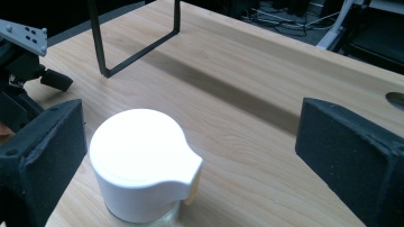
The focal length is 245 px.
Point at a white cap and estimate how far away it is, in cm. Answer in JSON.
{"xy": [141, 161], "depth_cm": 13.4}
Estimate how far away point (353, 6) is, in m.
1.698
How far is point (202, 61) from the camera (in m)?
0.435
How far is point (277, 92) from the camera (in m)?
0.376
